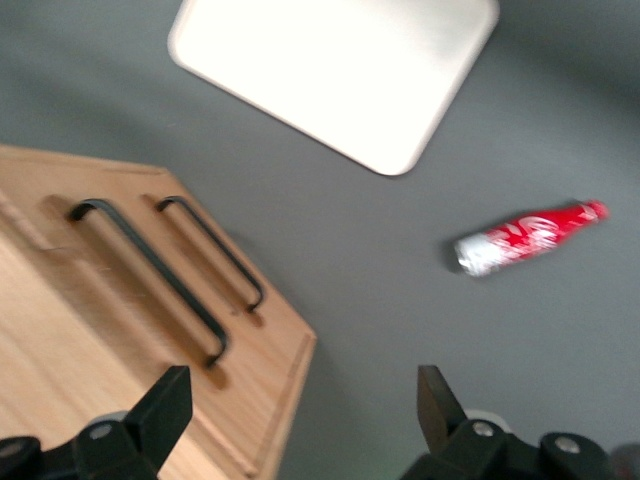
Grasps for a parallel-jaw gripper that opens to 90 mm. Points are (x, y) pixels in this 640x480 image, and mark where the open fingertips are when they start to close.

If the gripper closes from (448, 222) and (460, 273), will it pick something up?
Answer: No

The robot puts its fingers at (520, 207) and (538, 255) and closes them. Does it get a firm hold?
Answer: Yes

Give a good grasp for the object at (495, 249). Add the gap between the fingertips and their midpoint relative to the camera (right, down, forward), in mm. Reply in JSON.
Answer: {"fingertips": [[519, 208], [526, 260]], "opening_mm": 75, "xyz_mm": [277, -8, 535]}

